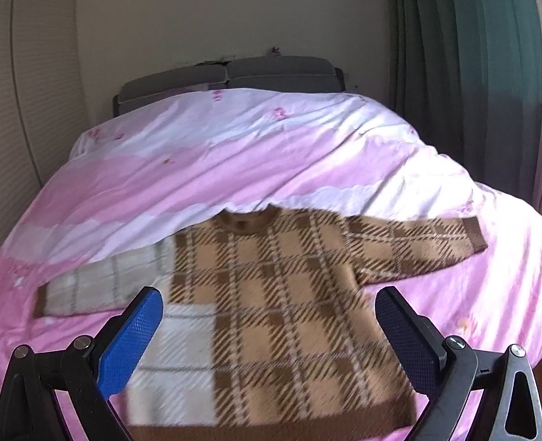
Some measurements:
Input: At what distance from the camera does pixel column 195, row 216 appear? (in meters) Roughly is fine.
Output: about 0.54 m
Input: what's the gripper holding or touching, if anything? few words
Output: Nothing held
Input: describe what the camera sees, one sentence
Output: A brown and cream checked long-sleeved top is spread out on a bed with pink and white bedding, with a dark headboard and a grey-green curtain behind and two gripper fingers in the foreground.
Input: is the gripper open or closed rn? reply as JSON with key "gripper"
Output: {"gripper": "open"}
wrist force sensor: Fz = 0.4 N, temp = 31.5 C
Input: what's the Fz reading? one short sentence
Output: Fz reads 0.4 N.
